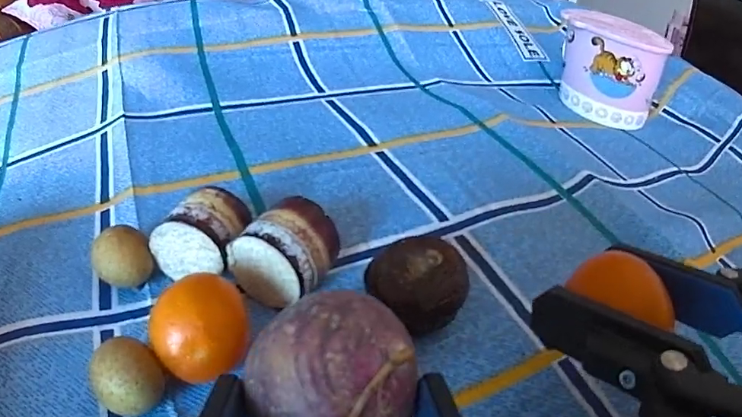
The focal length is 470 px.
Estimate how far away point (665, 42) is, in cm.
28.7
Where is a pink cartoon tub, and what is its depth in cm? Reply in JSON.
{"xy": [614, 68], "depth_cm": 29.4}
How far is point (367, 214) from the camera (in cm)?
22.1
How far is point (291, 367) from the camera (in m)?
0.101
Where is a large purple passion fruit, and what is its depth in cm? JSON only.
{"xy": [330, 381], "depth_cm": 10.0}
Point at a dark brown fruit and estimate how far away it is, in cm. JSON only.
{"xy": [418, 284], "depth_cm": 16.1}
